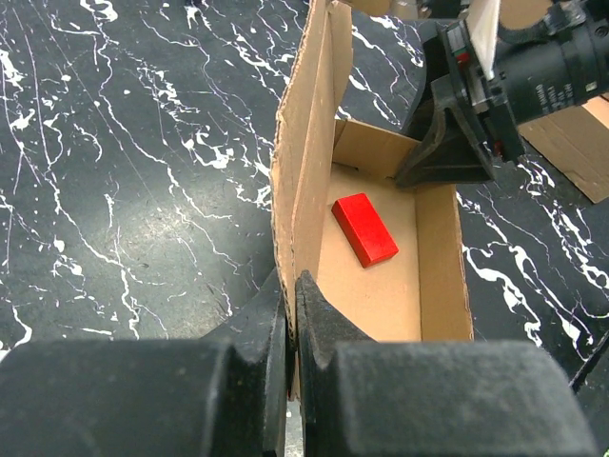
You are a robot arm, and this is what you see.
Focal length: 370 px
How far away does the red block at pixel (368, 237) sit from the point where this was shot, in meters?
~0.290 meters
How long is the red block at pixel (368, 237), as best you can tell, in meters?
~0.058 meters
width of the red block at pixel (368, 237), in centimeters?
~3.1 centimeters
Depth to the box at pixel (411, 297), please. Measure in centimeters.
~29.3 centimeters
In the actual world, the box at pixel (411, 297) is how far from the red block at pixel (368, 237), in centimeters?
~5.8 centimeters
